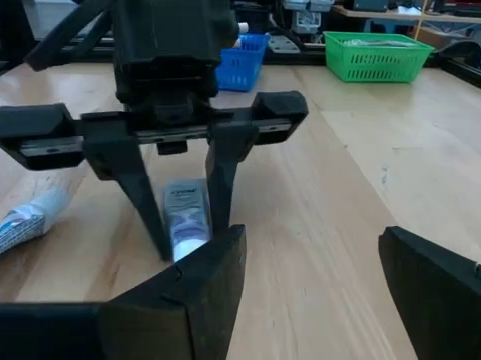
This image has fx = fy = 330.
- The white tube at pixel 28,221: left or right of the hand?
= left
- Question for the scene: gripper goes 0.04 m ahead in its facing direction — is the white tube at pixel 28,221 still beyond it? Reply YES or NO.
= YES.
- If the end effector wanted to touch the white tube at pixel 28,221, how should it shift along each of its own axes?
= Left: 0.158 m, down: 0.032 m, forward: 0.074 m.
